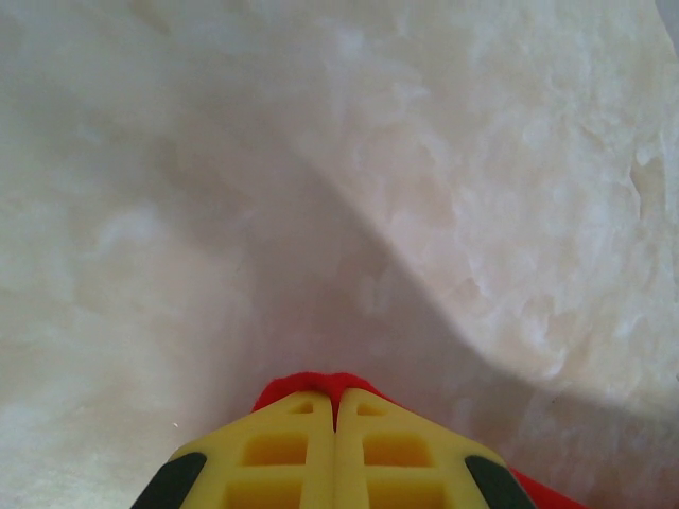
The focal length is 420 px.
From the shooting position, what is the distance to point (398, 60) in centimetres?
13.9

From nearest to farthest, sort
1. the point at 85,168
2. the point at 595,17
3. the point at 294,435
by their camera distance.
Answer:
the point at 294,435 → the point at 85,168 → the point at 595,17

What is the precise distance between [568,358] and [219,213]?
7.52 inches

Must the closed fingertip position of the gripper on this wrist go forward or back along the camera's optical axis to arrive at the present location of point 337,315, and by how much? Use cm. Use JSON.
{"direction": "forward", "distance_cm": 5.2}

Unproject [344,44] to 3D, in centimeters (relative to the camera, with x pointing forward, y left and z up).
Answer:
(13.0, -0.4, 6.7)

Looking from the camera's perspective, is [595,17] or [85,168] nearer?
[85,168]

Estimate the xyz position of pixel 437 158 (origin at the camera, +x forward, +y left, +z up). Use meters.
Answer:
(0.153, -0.039, 0.037)

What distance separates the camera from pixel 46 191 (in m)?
0.102

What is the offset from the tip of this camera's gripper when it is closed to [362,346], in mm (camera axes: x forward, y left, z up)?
(59, -10, 2)

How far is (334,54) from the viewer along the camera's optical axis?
129 mm

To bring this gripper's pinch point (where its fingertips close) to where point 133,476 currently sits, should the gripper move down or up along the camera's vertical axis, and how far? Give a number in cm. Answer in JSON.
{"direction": "down", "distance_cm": 3.1}

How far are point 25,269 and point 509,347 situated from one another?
18.4cm

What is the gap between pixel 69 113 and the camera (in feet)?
0.332

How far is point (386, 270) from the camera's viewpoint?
5.99 inches

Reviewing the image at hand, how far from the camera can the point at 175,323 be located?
12.2cm

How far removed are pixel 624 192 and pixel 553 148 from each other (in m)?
0.061

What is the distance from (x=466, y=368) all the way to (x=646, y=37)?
0.177 m

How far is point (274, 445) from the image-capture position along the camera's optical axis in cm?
7.2

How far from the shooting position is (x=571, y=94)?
0.589ft

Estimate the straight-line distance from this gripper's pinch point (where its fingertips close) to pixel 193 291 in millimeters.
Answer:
56

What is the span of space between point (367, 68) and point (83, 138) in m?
0.086

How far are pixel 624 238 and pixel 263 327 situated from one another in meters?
0.196

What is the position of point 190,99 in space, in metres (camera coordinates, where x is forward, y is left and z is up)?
(0.113, 0.039, 0.043)

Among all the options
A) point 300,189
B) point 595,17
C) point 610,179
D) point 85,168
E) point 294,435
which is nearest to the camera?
point 294,435

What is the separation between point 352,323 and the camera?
0.491 ft

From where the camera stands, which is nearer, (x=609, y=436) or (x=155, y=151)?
(x=155, y=151)

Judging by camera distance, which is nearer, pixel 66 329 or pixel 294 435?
pixel 294 435
